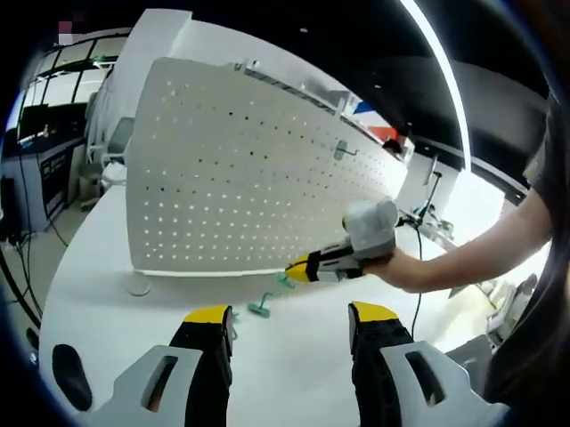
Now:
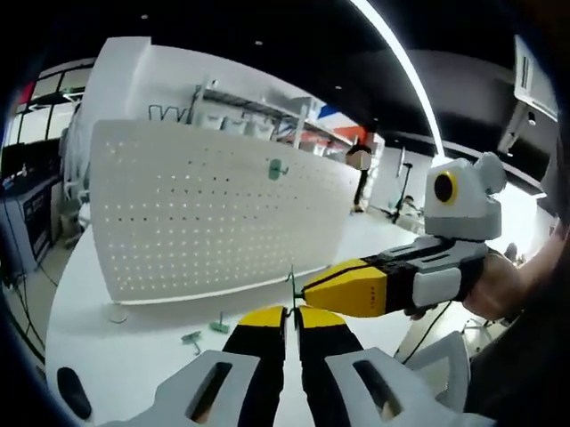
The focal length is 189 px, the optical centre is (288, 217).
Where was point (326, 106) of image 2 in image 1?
[362, 103]
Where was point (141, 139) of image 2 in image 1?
[210, 86]
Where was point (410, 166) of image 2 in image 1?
[439, 176]
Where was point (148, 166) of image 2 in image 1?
[213, 117]
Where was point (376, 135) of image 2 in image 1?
[407, 140]
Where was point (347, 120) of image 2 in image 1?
[381, 120]
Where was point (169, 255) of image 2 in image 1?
[215, 223]
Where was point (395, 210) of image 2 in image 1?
[419, 217]
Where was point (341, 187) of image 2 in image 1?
[390, 181]
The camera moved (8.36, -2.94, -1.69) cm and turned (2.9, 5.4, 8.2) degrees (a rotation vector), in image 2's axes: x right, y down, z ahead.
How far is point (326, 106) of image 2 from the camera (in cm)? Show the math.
Same point in image 1: (362, 103)
Lens distortion: too large to triangulate
Depth ≈ 353.5 cm
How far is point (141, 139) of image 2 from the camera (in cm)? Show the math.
Same point in image 1: (210, 86)
Lens distortion: too large to triangulate
Depth ≈ 21.5 cm
